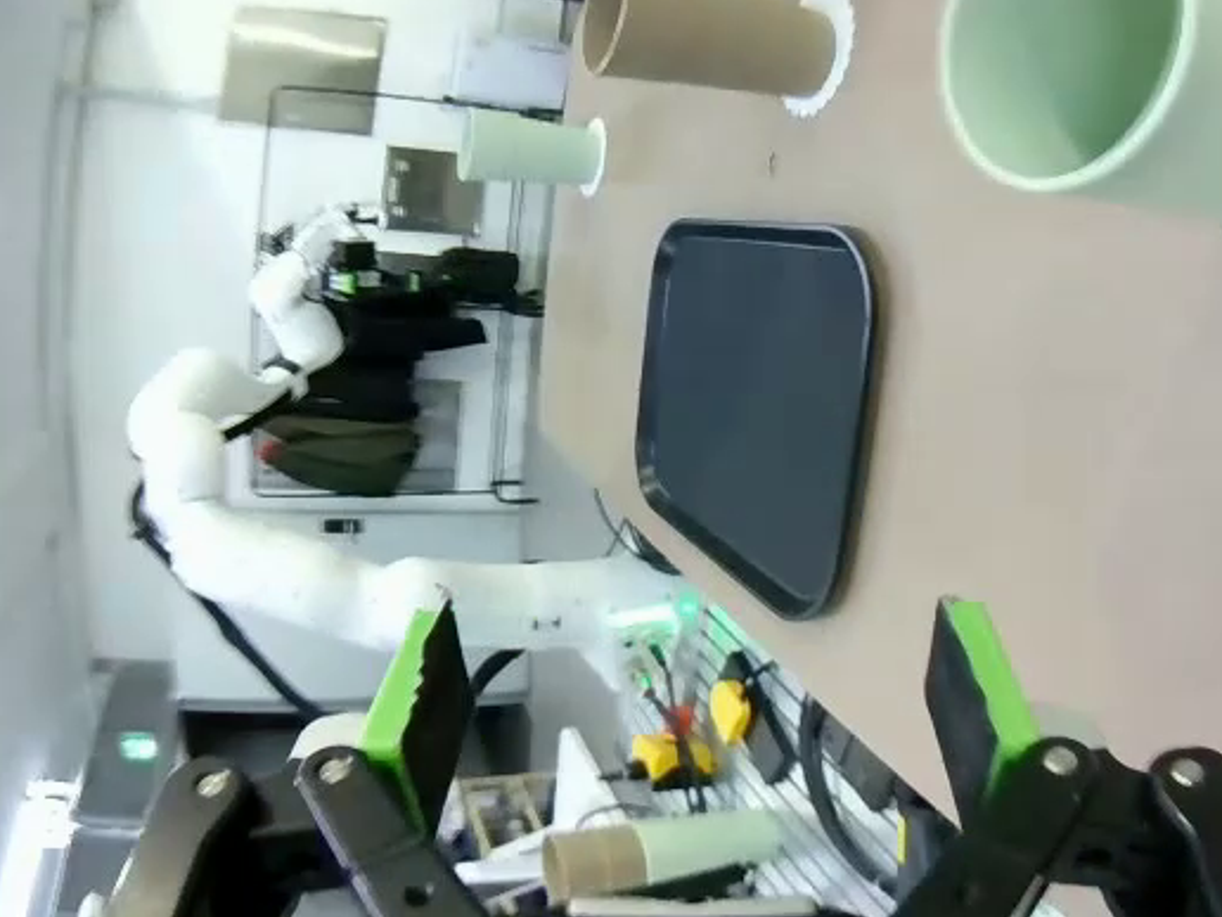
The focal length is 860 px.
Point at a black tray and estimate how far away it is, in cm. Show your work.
Pixel: (761, 309)
Edges: (739, 582), (769, 225)
Size in the image = √((769 − 739)² + (582 − 225)²) = 358 px
Physical size ≈ 26.4 cm
Distance = focal length × physical size / size in the image = 860 × 26.4 / 358 = 63.4 cm
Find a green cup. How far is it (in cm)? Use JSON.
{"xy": [1114, 65], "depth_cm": 24.5}
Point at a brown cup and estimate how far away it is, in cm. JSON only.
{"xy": [661, 22], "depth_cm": 49.1}
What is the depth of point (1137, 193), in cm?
19.0
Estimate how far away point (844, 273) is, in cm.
53.8
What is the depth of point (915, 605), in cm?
46.6
